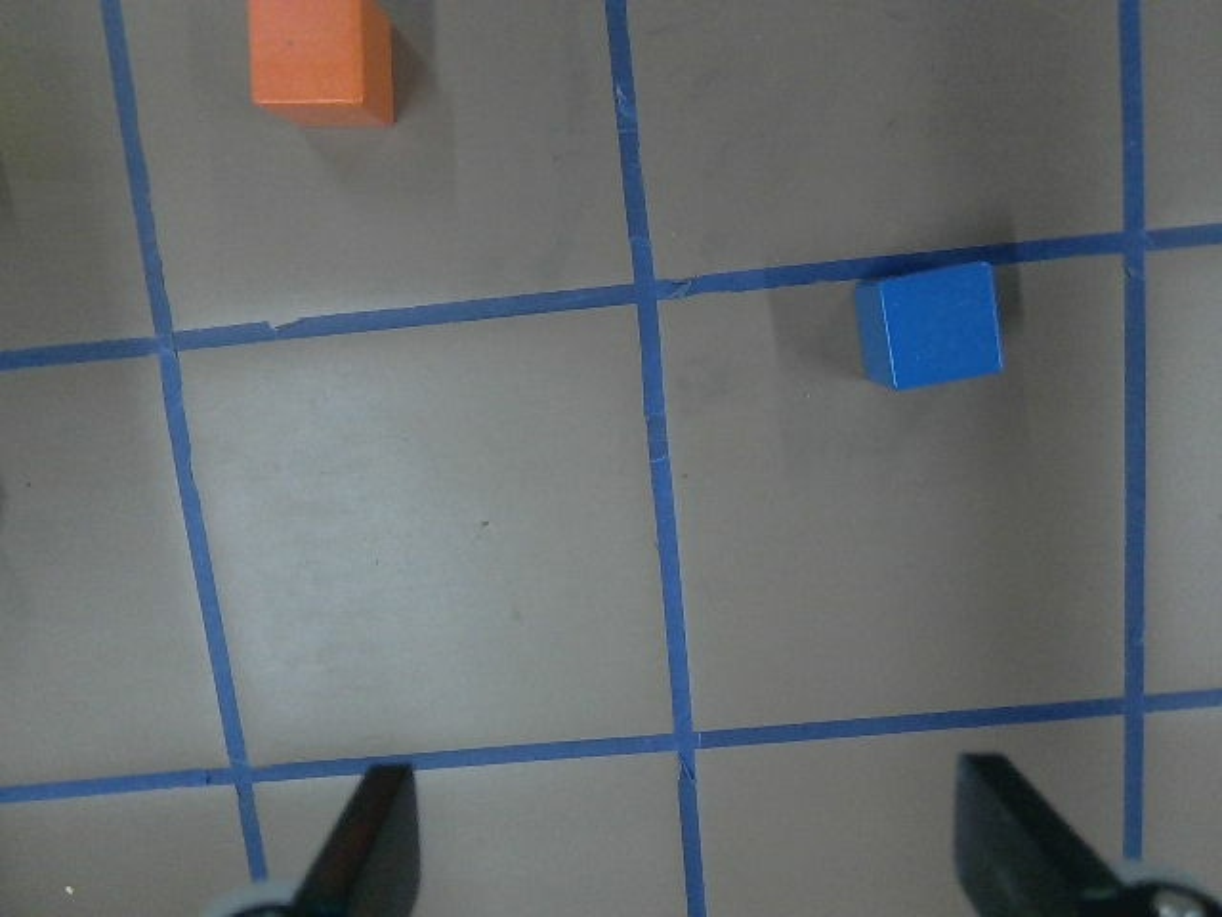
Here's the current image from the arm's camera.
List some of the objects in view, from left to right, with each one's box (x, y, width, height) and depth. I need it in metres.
- orange cube: [248, 0, 147, 126]; 0.378 m
- blue cube: [855, 262, 147, 128]; 0.387 m

